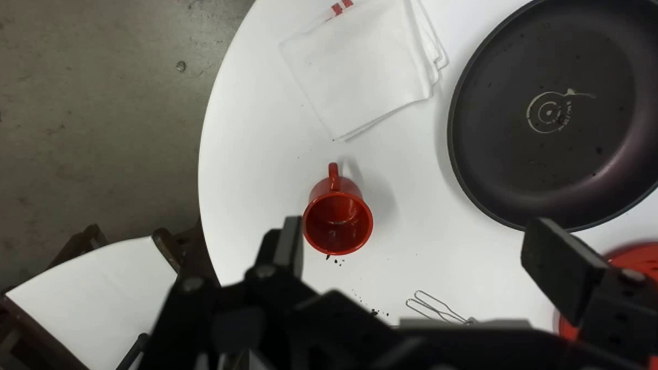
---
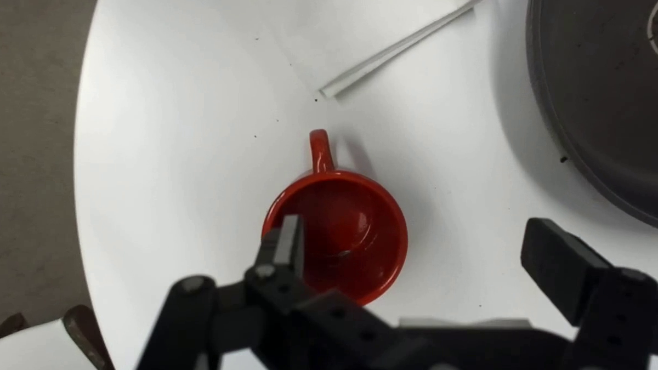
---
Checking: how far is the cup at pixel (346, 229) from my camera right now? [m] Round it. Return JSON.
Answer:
{"value_m": 0.31}
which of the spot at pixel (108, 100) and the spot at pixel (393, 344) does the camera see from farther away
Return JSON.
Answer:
{"value": "spot at pixel (108, 100)"}
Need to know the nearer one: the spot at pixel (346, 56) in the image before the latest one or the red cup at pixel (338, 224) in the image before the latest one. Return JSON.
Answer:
{"value": "spot at pixel (346, 56) in the image before the latest one"}
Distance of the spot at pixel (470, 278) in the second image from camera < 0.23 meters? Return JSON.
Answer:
{"value": false}
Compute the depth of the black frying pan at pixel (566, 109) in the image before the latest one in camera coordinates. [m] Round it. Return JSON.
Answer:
{"value_m": 0.54}
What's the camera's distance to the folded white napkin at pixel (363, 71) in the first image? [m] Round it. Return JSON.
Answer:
{"value_m": 0.51}
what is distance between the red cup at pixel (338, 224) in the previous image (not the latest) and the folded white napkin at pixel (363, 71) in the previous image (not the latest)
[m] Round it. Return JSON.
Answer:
{"value_m": 0.22}
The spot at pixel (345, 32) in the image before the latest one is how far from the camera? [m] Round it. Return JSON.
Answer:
{"value_m": 0.49}
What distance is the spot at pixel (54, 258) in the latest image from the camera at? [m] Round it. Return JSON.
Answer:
{"value_m": 1.05}
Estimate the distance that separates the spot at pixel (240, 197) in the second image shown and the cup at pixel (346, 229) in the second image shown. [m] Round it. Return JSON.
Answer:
{"value_m": 0.09}
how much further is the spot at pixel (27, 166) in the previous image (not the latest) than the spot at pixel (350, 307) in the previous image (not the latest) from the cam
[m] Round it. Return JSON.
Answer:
{"value_m": 1.22}
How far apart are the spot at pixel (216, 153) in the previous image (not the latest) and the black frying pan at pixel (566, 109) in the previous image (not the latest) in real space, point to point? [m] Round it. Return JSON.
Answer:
{"value_m": 0.48}
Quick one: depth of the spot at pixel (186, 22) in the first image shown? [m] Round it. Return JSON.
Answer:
{"value_m": 1.17}
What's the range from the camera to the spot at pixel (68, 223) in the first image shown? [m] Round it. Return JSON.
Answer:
{"value_m": 1.38}
